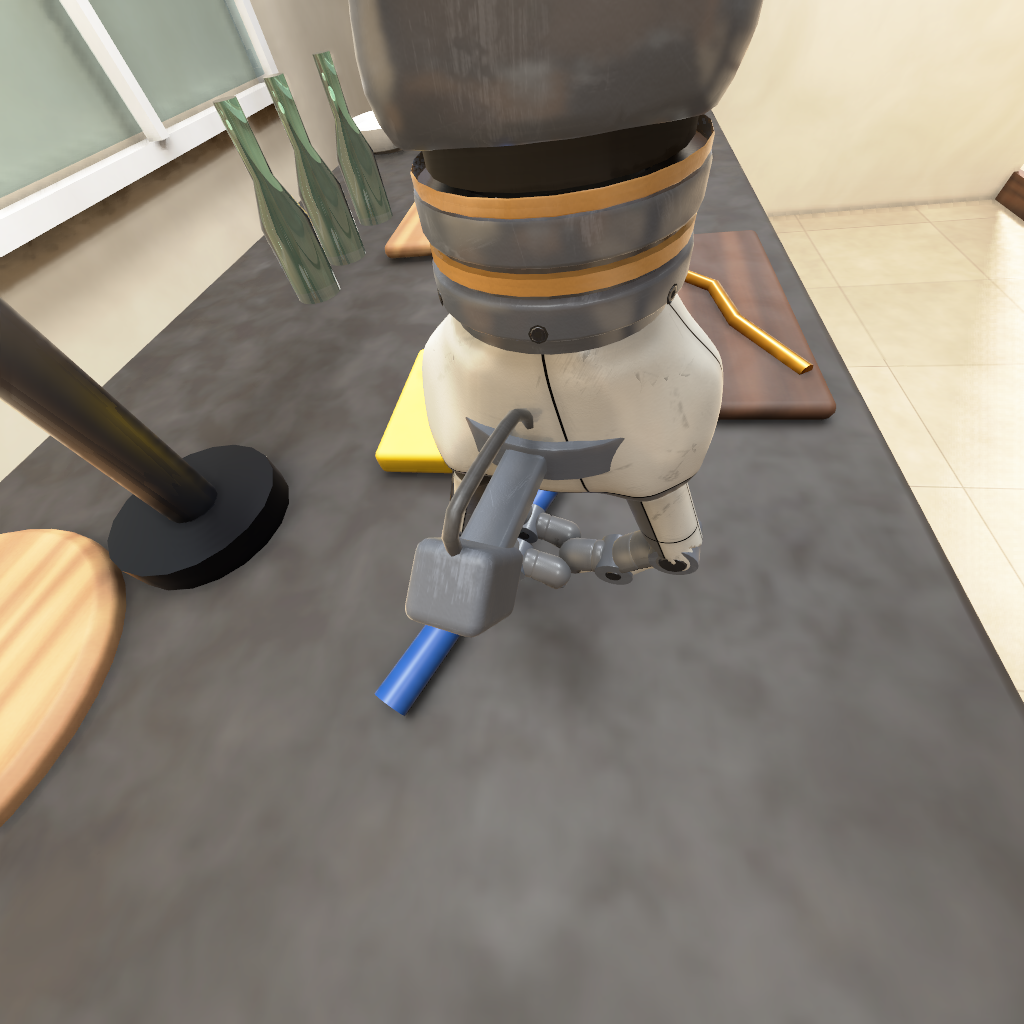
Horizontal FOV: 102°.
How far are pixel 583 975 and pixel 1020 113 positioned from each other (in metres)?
3.64

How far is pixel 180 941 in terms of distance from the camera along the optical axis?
181mm

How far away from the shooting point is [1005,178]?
2.15m

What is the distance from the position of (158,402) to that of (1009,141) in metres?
3.68

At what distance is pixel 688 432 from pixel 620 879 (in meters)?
0.19

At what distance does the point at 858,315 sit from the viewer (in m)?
1.79

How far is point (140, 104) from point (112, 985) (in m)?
1.53

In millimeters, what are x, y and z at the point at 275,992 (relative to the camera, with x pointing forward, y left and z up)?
(168, 97, -196)

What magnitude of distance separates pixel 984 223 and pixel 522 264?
3447mm

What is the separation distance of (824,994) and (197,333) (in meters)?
0.73

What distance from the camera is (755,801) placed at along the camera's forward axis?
0.18 metres

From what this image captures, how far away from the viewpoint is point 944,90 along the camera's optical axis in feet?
6.34

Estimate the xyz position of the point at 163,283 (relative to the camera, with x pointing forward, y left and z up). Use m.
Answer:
(1.087, 0.920, 0.603)

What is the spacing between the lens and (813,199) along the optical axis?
7.618ft

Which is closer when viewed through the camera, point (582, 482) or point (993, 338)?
point (582, 482)

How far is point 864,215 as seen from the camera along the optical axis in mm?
2288

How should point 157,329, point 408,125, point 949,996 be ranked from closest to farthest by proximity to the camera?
point 408,125 → point 949,996 → point 157,329

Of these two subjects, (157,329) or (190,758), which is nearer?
(190,758)

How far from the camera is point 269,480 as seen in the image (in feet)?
1.02

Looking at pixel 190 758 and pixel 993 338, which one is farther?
pixel 993 338

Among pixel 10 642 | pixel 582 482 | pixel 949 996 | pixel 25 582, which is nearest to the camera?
pixel 582 482

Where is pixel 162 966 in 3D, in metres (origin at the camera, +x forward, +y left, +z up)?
(0.177, 0.150, -0.195)

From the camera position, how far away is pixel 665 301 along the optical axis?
0.09 meters
